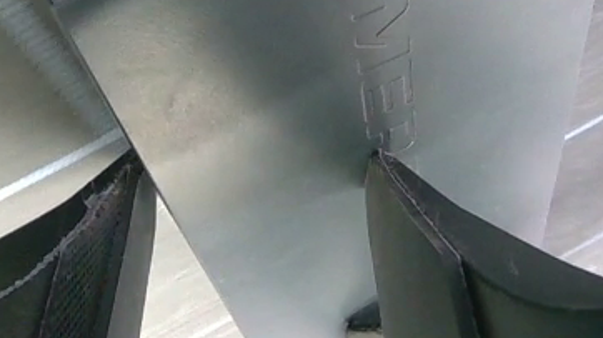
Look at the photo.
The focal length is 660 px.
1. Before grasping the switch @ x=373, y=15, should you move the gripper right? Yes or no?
yes
